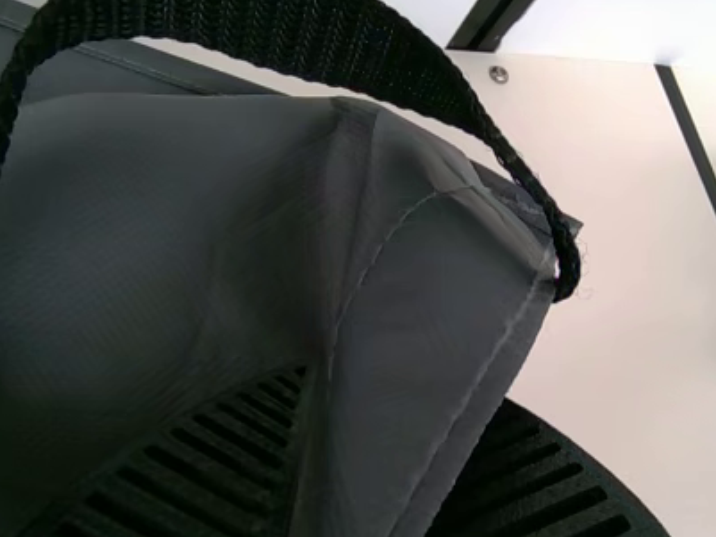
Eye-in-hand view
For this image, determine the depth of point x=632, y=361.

The camera is 414 mm from point x=632, y=361.

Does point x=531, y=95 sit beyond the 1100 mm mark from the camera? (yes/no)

No

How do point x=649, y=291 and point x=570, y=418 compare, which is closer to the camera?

That would be point x=570, y=418.

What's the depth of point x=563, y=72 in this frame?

Depth: 488 mm.

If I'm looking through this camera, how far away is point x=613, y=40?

491 mm, roughly.

